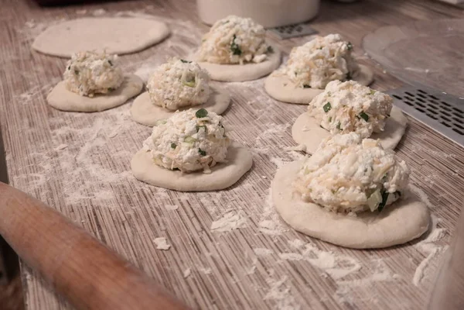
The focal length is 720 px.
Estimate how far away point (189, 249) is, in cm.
55.7
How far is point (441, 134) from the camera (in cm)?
67.9
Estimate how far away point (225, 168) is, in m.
0.63
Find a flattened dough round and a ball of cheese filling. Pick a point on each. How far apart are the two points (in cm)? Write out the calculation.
Flattened dough round: pixel (349, 226), depth ≈ 55.3 cm
Ball of cheese filling: pixel (352, 174), depth ≈ 55.2 cm
Difference across the image ≈ 4.0 cm
Depth difference = 55.3 − 55.2 = 0.1 cm
Distance = √(difference across the image² + depth difference²) = √(4.0² + 0.1²) = 4.0 cm
